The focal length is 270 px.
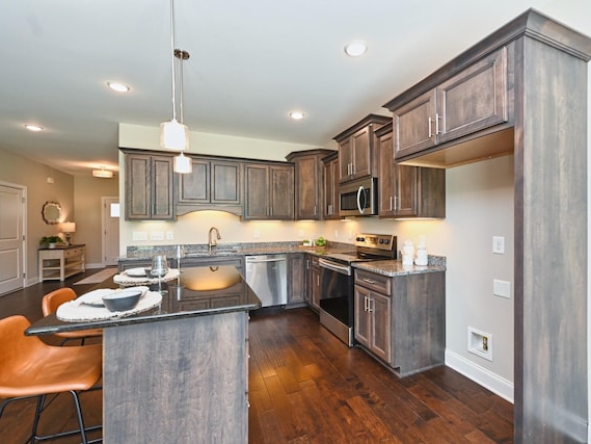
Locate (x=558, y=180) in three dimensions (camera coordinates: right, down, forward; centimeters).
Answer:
(140, -22, 138)

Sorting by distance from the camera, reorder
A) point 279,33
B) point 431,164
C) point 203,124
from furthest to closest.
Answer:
1. point 203,124
2. point 431,164
3. point 279,33

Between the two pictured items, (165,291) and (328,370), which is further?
(328,370)

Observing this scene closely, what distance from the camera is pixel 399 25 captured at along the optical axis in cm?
182

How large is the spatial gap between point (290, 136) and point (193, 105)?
159cm

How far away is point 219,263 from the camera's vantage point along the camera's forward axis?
380 centimetres

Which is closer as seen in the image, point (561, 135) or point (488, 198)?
point (561, 135)

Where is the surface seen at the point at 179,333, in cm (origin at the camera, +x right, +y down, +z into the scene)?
(-58, 56, 140)

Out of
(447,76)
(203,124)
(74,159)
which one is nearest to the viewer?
(447,76)

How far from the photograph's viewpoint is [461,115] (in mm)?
1576

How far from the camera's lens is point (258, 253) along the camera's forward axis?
3.95m

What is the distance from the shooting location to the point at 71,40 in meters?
2.10

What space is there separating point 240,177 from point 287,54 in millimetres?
2209

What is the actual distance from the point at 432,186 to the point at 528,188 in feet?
4.03

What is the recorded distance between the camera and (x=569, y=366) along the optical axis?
1.43 metres

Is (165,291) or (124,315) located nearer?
(124,315)

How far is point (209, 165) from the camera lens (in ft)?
13.1

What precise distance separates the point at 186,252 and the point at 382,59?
3359 millimetres

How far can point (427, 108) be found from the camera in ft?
5.94

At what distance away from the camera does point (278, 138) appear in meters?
4.47

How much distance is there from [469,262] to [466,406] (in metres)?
1.09

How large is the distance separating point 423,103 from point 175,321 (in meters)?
2.03

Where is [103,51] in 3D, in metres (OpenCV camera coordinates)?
(-1.51, -1.34, 2.24)
